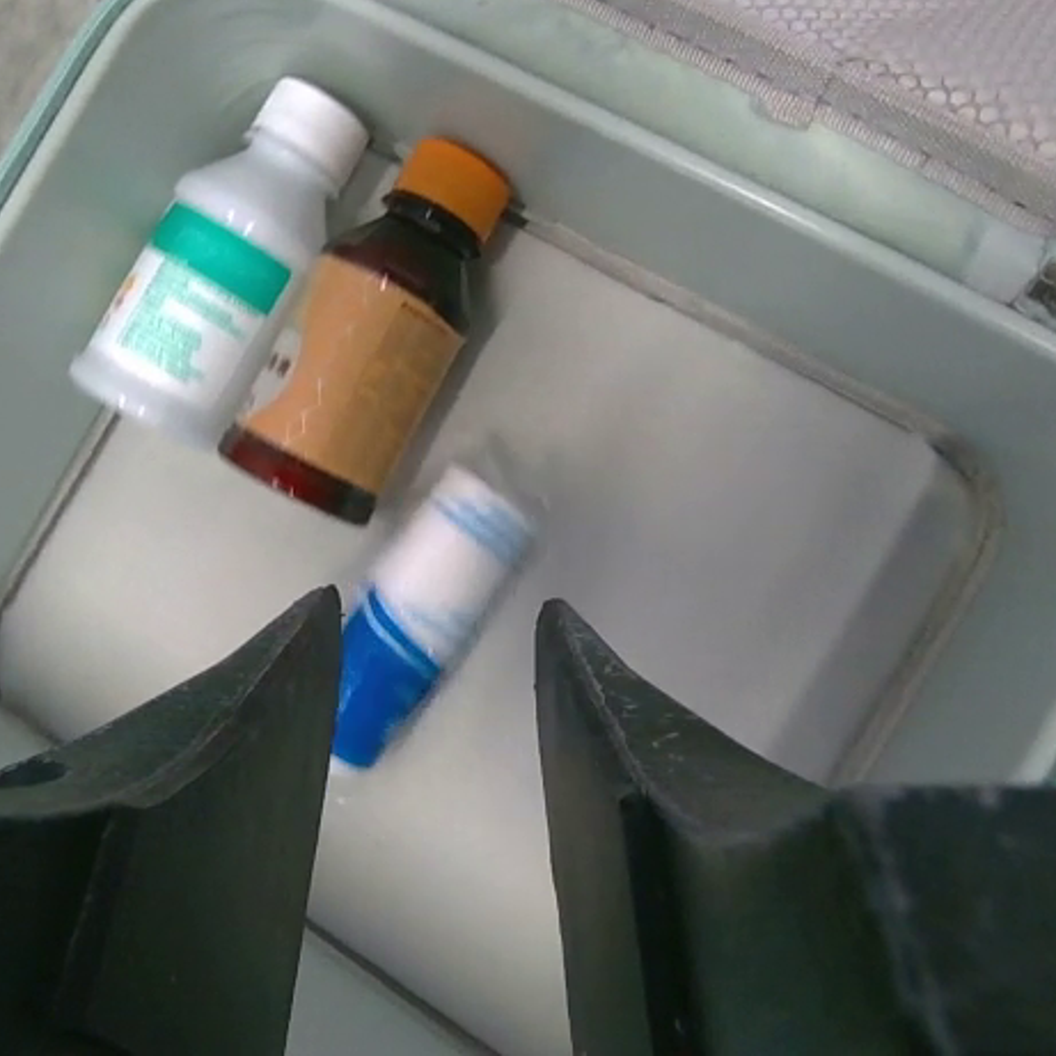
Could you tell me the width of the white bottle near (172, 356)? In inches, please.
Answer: 1.5 in
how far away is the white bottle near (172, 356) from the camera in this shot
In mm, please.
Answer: 230 mm
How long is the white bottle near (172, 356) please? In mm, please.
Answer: 98 mm
